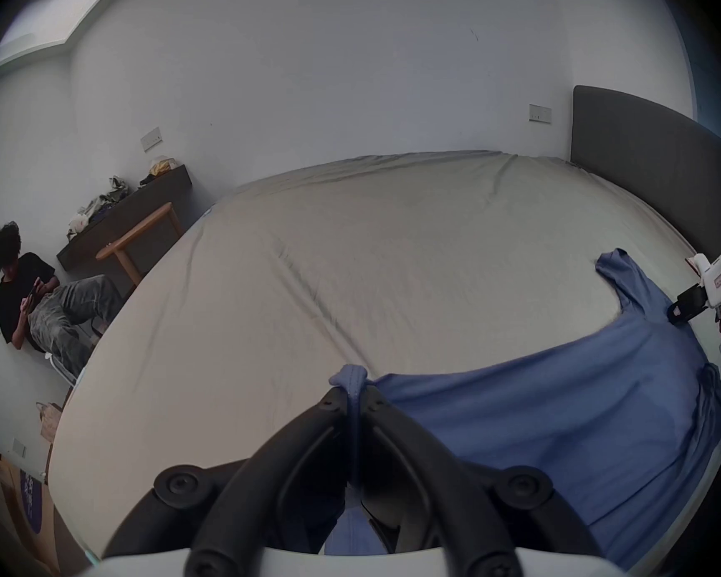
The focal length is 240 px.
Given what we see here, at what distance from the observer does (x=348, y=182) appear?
0.77 m

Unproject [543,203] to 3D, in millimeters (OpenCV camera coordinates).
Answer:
(513, -234, 508)

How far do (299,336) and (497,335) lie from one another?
25.7 cm

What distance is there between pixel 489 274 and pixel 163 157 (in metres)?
1.64

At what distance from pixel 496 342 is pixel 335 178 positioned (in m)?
0.80

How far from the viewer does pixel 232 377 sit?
0.27 metres

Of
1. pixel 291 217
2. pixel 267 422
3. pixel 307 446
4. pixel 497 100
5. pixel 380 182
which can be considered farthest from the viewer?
pixel 497 100

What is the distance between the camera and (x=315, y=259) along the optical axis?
0.44m

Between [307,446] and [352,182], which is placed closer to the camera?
[307,446]

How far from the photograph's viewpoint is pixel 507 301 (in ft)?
0.98

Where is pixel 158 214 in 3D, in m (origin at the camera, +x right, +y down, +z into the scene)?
(-0.838, -0.307, 0.714)

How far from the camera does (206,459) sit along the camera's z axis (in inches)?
7.25

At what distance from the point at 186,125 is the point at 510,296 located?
60.40 inches

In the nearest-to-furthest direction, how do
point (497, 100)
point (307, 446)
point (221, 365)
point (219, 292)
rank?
point (307, 446), point (221, 365), point (219, 292), point (497, 100)

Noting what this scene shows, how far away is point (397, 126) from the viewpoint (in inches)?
37.25

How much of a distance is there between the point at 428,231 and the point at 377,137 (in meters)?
0.80

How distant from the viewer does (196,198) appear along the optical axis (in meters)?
1.13

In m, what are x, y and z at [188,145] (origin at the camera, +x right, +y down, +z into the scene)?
(-0.936, -0.782, 0.908)

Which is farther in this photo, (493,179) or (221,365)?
(493,179)

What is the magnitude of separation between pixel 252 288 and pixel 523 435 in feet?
1.45

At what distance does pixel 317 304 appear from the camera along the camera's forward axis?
1.140 feet

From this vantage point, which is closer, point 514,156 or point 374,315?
point 374,315

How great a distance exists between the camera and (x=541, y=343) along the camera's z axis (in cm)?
23.9
